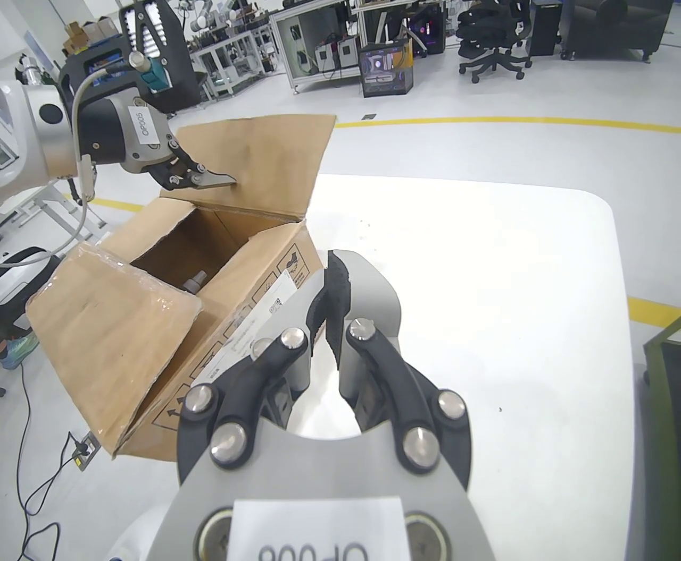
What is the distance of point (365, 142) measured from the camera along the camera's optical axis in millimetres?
2021

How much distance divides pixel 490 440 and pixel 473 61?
3.330 metres

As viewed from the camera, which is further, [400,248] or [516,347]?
[400,248]

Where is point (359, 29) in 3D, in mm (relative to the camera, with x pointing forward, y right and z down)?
(2564, 291, -2566)

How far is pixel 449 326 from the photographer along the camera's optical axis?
0.321 metres

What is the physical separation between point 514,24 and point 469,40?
0.452 m

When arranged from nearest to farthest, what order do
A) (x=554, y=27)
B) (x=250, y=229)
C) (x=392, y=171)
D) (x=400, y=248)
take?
(x=250, y=229)
(x=400, y=248)
(x=392, y=171)
(x=554, y=27)

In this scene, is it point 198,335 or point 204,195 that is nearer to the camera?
point 198,335

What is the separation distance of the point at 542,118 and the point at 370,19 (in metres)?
2.041

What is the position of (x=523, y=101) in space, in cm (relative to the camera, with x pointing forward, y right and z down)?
(190.1, 153.1, -135.1)

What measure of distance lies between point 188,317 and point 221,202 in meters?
0.184

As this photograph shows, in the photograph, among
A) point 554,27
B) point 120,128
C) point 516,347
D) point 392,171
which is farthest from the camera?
point 554,27

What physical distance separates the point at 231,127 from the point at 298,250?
0.201 metres

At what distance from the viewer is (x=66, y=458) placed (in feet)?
3.099

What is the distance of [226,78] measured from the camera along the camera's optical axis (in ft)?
13.170

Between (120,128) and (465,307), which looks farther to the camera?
(465,307)

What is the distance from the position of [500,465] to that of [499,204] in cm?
38.3

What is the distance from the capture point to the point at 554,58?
2362mm

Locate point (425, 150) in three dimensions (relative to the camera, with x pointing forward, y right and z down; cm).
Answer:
(174.9, 64.4, -83.7)

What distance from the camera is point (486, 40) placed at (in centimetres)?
222.2

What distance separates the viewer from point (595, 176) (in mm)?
1238

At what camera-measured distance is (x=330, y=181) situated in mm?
604

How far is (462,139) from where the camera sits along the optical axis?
1734 mm
